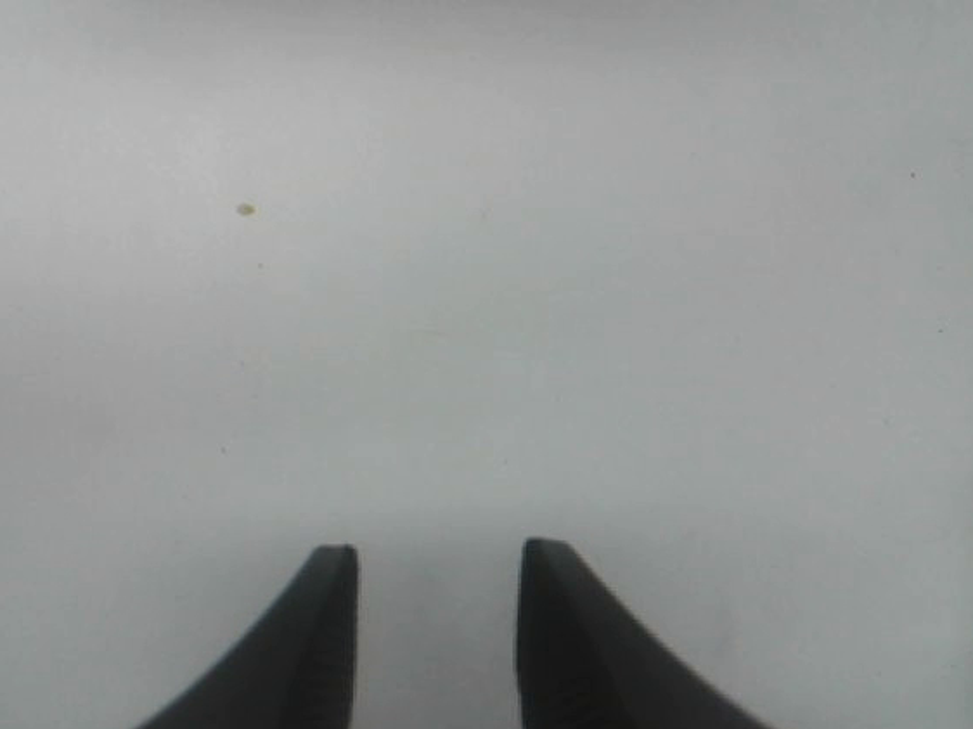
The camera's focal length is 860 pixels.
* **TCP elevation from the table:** 118mm
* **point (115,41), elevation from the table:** 0mm
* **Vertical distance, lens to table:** 237mm
